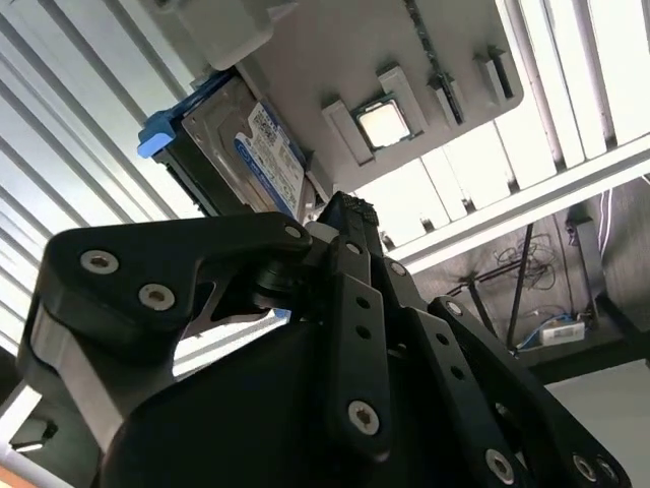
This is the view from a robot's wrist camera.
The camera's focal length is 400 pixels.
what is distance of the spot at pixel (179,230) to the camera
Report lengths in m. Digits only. 0.091
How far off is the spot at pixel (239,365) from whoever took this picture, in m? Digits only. 0.072
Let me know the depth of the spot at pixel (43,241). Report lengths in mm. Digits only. 393
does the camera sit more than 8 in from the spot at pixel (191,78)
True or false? True.
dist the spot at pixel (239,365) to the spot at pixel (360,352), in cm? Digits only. 2.3
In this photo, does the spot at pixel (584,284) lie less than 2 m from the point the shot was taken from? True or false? True.
